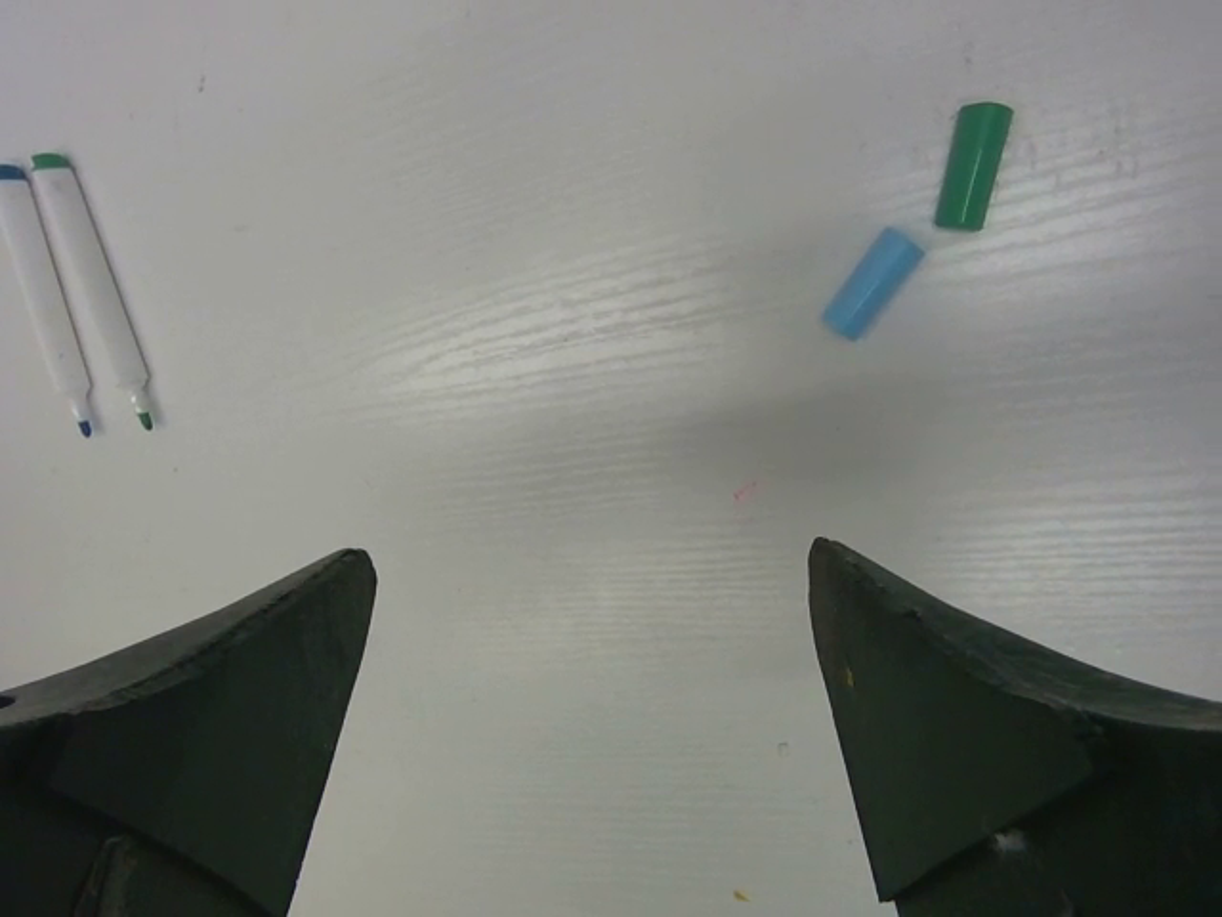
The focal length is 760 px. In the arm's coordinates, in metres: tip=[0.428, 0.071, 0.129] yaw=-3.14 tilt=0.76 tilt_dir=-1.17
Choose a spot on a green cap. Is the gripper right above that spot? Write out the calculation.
Green cap: at (982, 125)
Going straight down, the gripper lands at: (705, 471)
Error right in the image ≈ 0.072 m
Error up in the image ≈ 0.094 m
Image right, in the arm's axes = (cos(yaw), sin(yaw)) = (cos(-3.14), sin(-3.14)) = (-1.000, -0.002)
Image up, in the arm's axes = (-sin(yaw), cos(yaw)) = (0.002, -1.000)
Move = error right × image right + error up × image up = 0.072 × (-1.000, -0.002) + 0.094 × (0.002, -1.000) = (-0.072, -0.094) m
Target = tip + move = (0.428, 0.071) + (-0.072, -0.094) = (0.356, -0.023) m
Length of the move = √((-0.072)² + (-0.094)²) = 0.118 m
Lined up (within 0.02 m)? 0.118 ≥ 0.02, so no
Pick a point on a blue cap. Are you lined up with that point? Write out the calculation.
Blue cap: at (892, 256)
Going straight down, the gripper lands at: (705, 471)
Error right in the image ≈ 0.052 m
Error up in the image ≈ 0.063 m
Image right, in the arm's axes = (cos(yaw), sin(yaw)) = (cos(-3.14), sin(-3.14)) = (-1.000, -0.002)
Image up, in the arm's axes = (-sin(yaw), cos(yaw)) = (0.002, -1.000)
Move = error right × image right + error up × image up = 0.052 × (-1.000, -0.002) + 0.063 × (0.002, -1.000) = (-0.052, -0.063) m
Target = tip + move = (0.428, 0.071) + (-0.052, -0.063) = (0.376, 0.008) m
Length of the move = √((-0.052)² + (-0.063)²) = 0.082 m
Lined up (within 0.02 m)? 0.082 ≥ 0.02, so no
